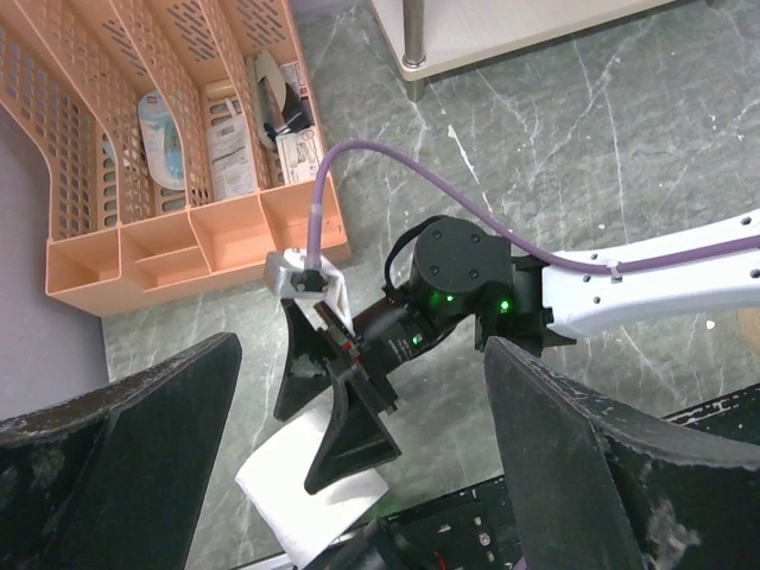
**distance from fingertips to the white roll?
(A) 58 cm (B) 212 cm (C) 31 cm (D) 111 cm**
(C) 31 cm

